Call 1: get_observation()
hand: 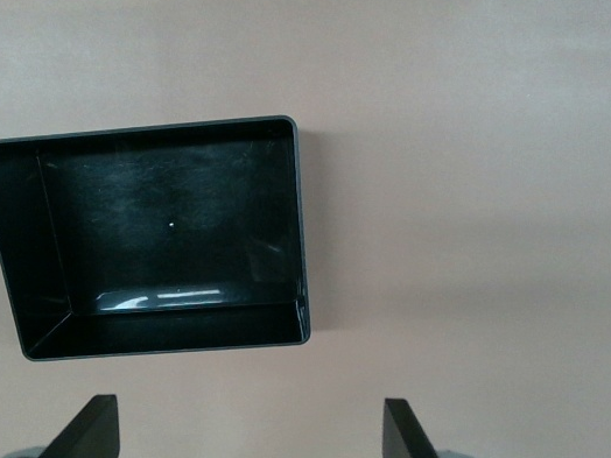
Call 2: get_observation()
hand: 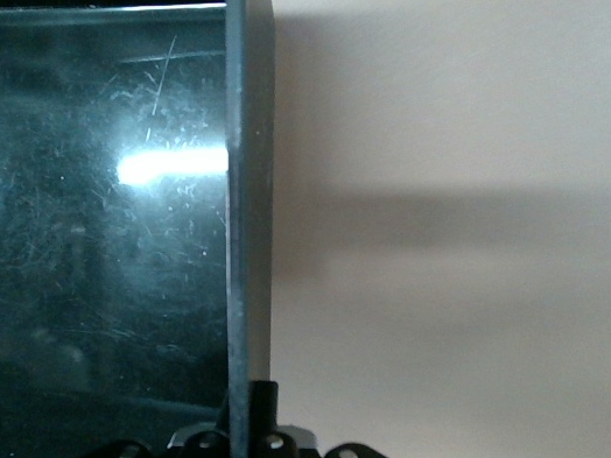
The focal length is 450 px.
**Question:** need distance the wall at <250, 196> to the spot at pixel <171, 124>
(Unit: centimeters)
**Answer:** 11.0cm.

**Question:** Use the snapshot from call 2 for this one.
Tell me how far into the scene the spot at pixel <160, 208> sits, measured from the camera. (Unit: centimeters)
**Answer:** 21.0cm.

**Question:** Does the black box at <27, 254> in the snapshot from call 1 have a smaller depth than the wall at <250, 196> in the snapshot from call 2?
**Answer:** No.

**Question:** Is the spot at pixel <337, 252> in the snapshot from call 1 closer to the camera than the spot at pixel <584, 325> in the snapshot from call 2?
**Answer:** No.

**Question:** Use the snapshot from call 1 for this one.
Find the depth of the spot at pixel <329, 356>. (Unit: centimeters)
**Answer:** 59.6cm.

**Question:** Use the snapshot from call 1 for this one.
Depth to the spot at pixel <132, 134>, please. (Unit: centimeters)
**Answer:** 44.9cm.

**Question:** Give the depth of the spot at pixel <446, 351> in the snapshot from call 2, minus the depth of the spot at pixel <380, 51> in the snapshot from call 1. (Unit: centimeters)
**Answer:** -25.9cm.

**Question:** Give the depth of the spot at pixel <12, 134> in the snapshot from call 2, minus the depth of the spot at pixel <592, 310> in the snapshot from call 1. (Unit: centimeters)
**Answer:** -38.3cm.

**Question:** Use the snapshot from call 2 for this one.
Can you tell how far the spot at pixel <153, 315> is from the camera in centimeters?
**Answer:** 21.7cm.

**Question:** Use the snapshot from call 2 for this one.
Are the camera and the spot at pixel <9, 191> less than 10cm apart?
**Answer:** No.

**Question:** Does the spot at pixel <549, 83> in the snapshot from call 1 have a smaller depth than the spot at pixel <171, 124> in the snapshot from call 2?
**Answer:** No.

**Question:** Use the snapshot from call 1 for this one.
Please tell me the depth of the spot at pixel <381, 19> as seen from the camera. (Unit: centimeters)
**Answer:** 50.7cm.

